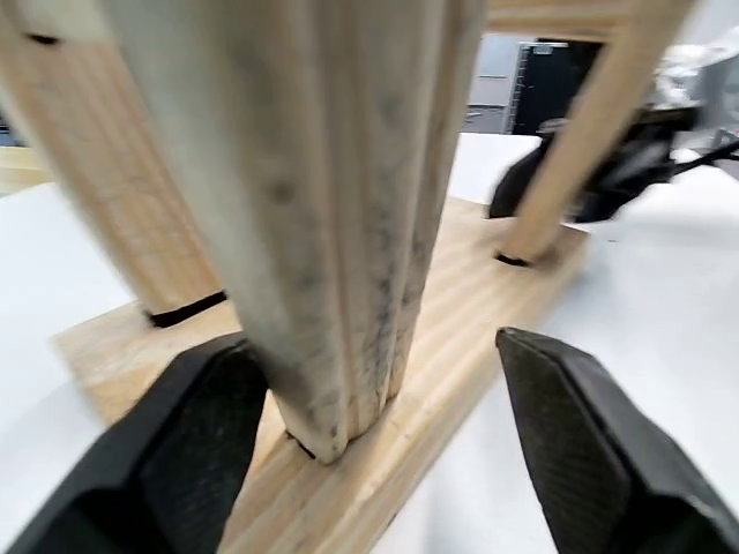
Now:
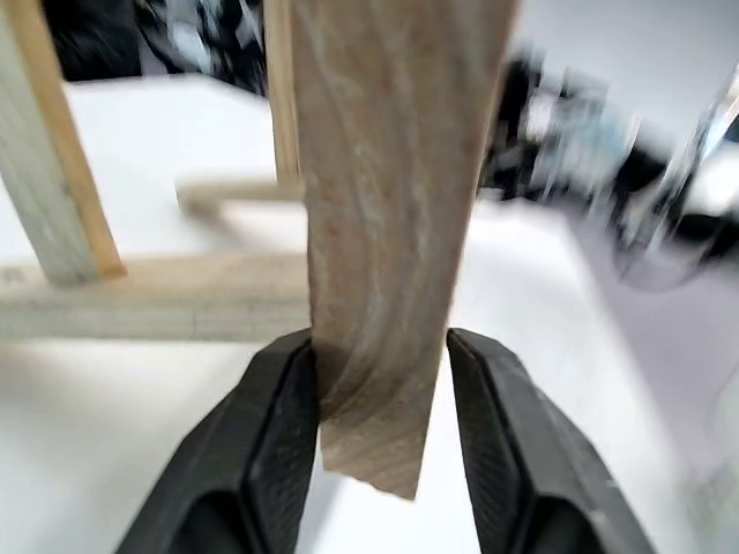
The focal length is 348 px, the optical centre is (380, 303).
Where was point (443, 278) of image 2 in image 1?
moved
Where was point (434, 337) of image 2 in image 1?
moved
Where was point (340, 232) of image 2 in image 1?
moved
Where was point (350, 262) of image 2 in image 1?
moved
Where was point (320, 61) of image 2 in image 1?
moved
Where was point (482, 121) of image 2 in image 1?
moved
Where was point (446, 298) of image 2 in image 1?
moved
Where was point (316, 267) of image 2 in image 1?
moved
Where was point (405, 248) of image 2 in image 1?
moved
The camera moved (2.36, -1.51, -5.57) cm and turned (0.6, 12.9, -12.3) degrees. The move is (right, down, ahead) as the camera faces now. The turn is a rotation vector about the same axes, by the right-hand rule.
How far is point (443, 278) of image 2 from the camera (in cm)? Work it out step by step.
Match in image 1: it moved, so can't triangulate
Estimated depth ≈ 7.3 cm
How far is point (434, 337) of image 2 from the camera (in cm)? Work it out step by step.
Match in image 1: it moved, so can't triangulate
Estimated depth ≈ 7.8 cm
